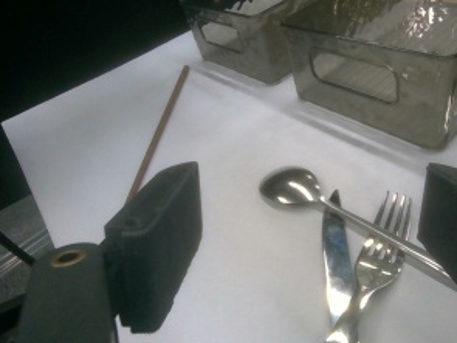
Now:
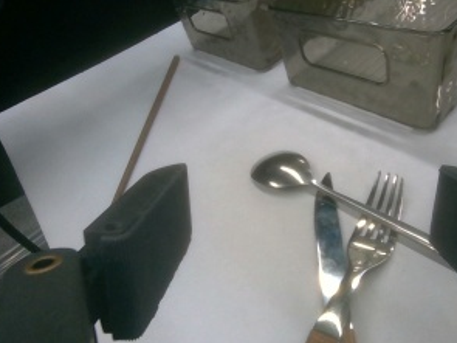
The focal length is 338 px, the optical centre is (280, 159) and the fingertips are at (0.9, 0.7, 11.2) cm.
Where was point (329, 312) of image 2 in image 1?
[337, 332]
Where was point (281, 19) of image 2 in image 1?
[292, 35]
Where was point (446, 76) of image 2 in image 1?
[455, 99]
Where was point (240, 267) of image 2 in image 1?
[249, 283]
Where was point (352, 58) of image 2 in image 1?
[361, 74]
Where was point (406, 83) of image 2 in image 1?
[415, 103]
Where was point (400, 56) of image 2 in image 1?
[410, 77]
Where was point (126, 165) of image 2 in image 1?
[136, 174]
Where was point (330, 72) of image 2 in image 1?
[340, 89]
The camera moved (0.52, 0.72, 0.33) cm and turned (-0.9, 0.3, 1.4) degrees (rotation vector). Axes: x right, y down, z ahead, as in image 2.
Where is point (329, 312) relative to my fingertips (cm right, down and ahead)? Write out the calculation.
In image 1: (337, 332)
Lens distortion: small
With the camera's turn undone = (337, 332) rotated by (0.9, -0.3, -1.4) degrees = (339, 324)
Parallax in y = 324 - 312 = 12 px
Pixels from centre = 324 - 159 = 165 px
Depth = (focal length · move down - pixels from centre · move ahead) / parallax = (338 · 0.72 - 165 · 0.33) / 12 = (243.36 - 54.45) / 12 = 188.91 / 12 = 15.7 cm
Right of the camera = (x - centre x) · depth / focal length = (329 - 280) · 15.7 / 338 = 2.3 cm
Down from the camera = (y - centre y) · depth / focal length = (312 - 159) · 15.7 / 338 = 7.1 cm
Offset = (right, down, depth) - fingertips = (2.3, 7.1, 15.7) - (0.9, 0.7, 11.2) = (1.4, 6.4, 4.5) cm
Between the fingers? no
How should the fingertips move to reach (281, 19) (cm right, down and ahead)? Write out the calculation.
In image 1: (292, 35)
Lens distortion: small
With the camera's turn undone = (292, 35) rotated by (0.9, -0.3, -1.4) degrees = (287, 29)
Parallax in y = 29 - 19 = 10 px
Pixels from centre = 29 - 159 = -130 px
Depth = (focal length · move down - pixels from centre · move ahead) / parallax = (338 · 0.72 - (-130) · 0.33) / 10 = (243.36 - (-42.9)) / 10 = 286.26 / 10 = 28.6 cm
Right of the camera = (x - centre x) · depth / focal length = (281 - 280) · 28.6 / 338 = 0.1 cm
Down from the camera = (y - centre y) · depth / focal length = (19 - 159) · 28.6 / 338 = -11.8 cm
Offset = (right, down, depth) - fingertips = (0.1, -11.8, 28.6) - (0.9, 0.7, 11.2) = (-0.8, -12.5, 17.4) cm
Between the fingers? no
